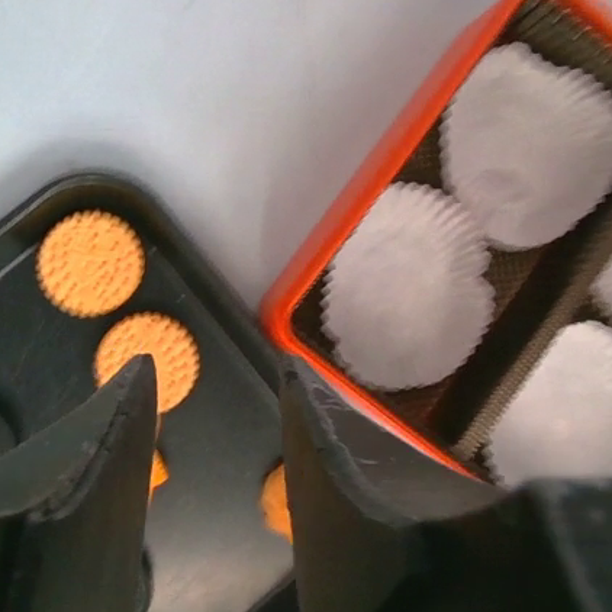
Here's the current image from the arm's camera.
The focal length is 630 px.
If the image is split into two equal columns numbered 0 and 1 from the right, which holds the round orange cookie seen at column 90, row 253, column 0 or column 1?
column 1
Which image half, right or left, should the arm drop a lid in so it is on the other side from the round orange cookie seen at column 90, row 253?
right
